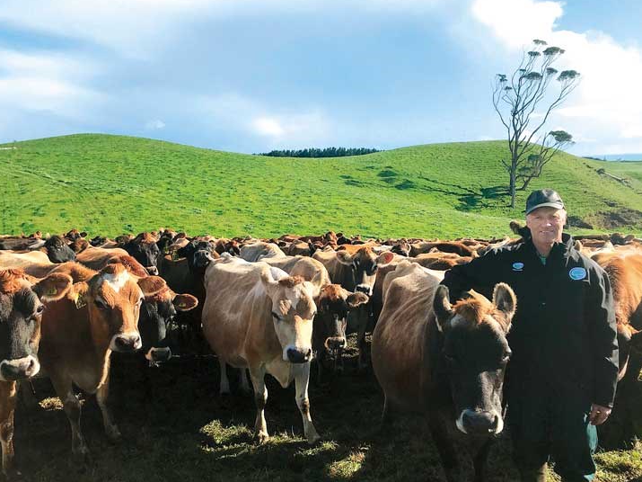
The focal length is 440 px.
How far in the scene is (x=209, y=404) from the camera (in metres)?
7.63

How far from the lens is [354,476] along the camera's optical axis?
5495 millimetres

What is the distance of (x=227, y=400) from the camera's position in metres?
7.81

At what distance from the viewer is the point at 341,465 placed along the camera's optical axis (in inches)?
225

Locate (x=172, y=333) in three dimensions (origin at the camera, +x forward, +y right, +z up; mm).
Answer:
(8070, -2707, -1685)

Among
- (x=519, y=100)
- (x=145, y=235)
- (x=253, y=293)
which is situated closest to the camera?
(x=253, y=293)

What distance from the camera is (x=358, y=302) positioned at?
7.43 metres

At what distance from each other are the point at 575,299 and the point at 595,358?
1.65 feet

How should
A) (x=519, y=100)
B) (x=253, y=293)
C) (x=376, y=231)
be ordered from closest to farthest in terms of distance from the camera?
(x=253, y=293), (x=376, y=231), (x=519, y=100)

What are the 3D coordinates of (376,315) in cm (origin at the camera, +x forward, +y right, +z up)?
(1047, 132, -176)

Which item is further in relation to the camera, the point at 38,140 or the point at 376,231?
the point at 38,140

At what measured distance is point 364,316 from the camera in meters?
9.81

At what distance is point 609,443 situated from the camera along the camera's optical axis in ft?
19.5

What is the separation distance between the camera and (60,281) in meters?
5.38

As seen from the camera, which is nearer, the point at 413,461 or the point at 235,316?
the point at 413,461

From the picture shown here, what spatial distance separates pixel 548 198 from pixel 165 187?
49.5 m

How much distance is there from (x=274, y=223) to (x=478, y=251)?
27145 millimetres

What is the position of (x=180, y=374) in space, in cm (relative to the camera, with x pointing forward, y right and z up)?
(891, -283, -270)

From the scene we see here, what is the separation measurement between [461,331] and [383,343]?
8.19 ft

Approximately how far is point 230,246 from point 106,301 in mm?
11192

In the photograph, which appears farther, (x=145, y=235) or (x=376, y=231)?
(x=376, y=231)

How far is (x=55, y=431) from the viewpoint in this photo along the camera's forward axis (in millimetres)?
6532

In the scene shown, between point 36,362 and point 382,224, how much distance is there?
123 feet
